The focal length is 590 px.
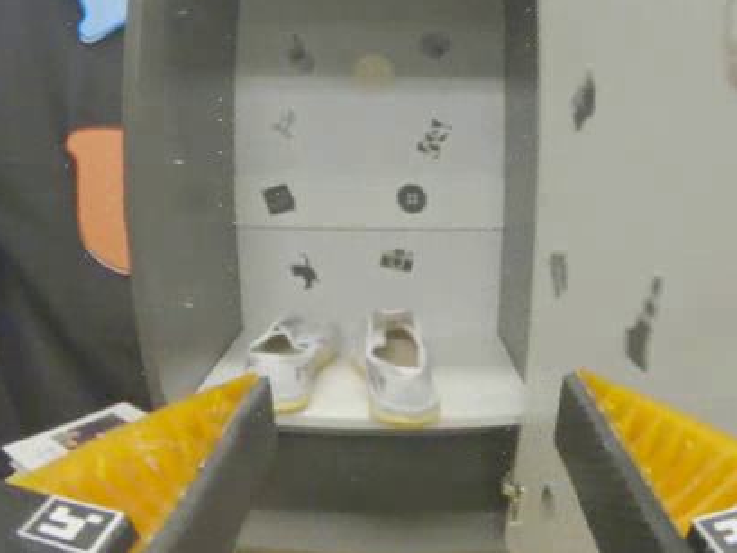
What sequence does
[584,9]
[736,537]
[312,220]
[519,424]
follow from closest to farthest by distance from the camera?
[736,537] < [584,9] < [519,424] < [312,220]

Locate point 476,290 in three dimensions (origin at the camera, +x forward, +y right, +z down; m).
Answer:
(0.769, 0.141, 0.024)

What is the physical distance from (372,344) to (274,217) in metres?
0.26

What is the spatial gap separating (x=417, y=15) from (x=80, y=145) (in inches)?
24.51

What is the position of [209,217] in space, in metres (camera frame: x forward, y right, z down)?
(0.655, -0.181, -0.073)

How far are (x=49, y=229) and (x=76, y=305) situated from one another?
15.9cm

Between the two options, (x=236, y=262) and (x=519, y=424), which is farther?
(x=236, y=262)

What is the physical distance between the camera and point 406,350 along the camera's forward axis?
626 mm

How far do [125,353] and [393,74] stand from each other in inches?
27.88

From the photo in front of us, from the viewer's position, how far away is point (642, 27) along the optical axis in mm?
264

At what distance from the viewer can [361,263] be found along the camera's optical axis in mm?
767

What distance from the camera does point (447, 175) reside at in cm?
73.7

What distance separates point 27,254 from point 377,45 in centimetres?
74.1

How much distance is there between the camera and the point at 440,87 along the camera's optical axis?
2.347 feet

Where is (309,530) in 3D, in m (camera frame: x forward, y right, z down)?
(0.621, -0.072, 0.339)

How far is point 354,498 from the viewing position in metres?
0.68

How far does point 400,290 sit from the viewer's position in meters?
0.77

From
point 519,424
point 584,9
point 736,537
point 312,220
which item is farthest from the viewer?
point 312,220

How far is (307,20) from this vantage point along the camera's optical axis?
70.1 centimetres

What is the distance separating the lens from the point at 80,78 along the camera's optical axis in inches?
34.84

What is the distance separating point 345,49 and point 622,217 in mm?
525

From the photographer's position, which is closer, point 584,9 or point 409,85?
point 584,9
